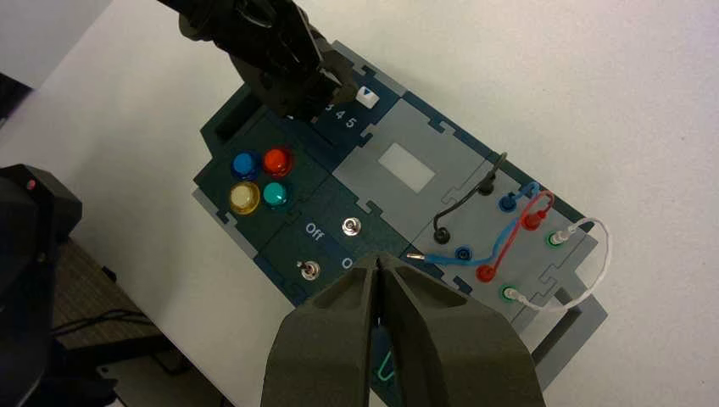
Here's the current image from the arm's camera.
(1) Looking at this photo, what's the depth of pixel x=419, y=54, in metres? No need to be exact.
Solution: Pixel x=419, y=54 sits about 0.45 metres away.
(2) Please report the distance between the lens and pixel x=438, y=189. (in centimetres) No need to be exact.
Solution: 31 centimetres from the camera.
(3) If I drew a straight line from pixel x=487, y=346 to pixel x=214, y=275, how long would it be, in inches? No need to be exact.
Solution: Roughly 16 inches in a straight line.
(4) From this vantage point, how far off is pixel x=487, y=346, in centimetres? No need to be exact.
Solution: Pixel x=487, y=346 sits about 7 centimetres away.
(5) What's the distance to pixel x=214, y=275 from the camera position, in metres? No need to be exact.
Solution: Depth: 0.43 metres.
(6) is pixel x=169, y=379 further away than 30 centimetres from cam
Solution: yep
